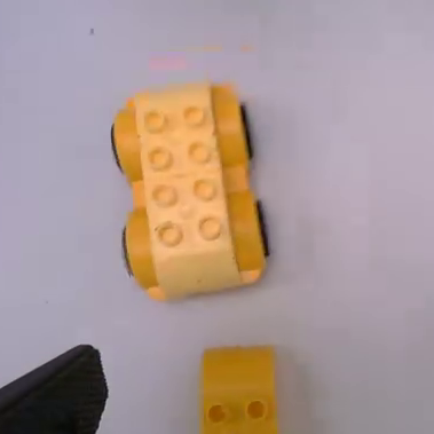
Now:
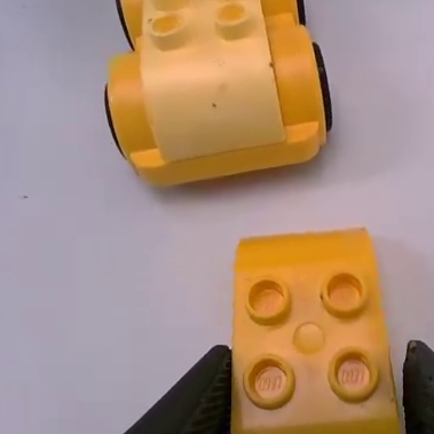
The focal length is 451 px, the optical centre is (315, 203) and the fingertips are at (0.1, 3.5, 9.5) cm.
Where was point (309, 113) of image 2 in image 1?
[255, 264]
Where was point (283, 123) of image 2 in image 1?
[238, 270]
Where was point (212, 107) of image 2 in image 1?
[197, 281]
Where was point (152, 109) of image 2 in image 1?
[158, 269]
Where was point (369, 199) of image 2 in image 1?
[290, 300]
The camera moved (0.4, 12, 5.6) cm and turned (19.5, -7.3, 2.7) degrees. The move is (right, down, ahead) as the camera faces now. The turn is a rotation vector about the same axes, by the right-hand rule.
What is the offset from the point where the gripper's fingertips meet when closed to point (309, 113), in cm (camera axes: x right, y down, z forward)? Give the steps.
Match in image 1: (255, 264)
Lens distortion: small
Without the rotation = (255, 264) rotated by (-19.5, 7.3, -2.7) degrees = (317, 435)
Parallax in y = 435 - 113 = 322 px
Pixels from centre = 435 - 203 = 232 px
Depth = (focal length · move down - pixels from centre · move ahead) / parallax = (451 · 12 - 232 · 5.6) / 322 = (5412 - 1299.2) / 322 = 4112.8 / 322 = 12.8 cm
Right of the camera = (x - centre x) · depth / focal length = (309 - 315) · 12.8 / 451 = -0.2 cm
Down from the camera = (y - centre y) · depth / focal length = (113 - 203) · 12.8 / 451 = -2.6 cm
Offset = (right, down, depth) - fingertips = (-0.2, -2.6, 12.8) - (0.1, 3.5, 9.5) = (-0.3, -6.1, 3.3) cm
Between the fingers? no
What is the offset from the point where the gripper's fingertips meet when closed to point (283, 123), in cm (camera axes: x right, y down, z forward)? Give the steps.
Match in image 1: (238, 270)
Lens distortion: small
Without the rotation = (238, 270) rotated by (-19.5, 7.3, -2.7) degrees = (299, 443)
Parallax in y = 443 - 123 = 320 px
Pixels from centre = 443 - 203 = 240 px
Depth = (focal length · move down - pixels from centre · move ahead) / parallax = (451 · 12 - 240 · 5.6) / 320 = (5412 - 1344) / 320 = 4068 / 320 = 12.7 cm
Right of the camera = (x - centre x) · depth / focal length = (283 - 315) · 12.7 / 451 = -0.9 cm
Down from the camera = (y - centre y) · depth / focal length = (123 - 203) · 12.7 / 451 = -2.3 cm
Offset = (right, down, depth) - fingertips = (-0.9, -2.3, 12.7) - (0.1, 3.5, 9.5) = (-1.0, -5.8, 3.2) cm
Between the fingers? no
